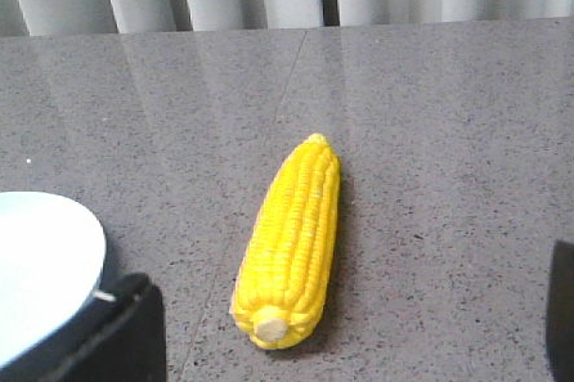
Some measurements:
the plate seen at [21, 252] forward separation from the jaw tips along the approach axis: 263 millimetres
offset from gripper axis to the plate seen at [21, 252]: left by 216 millimetres; down by 142 millimetres
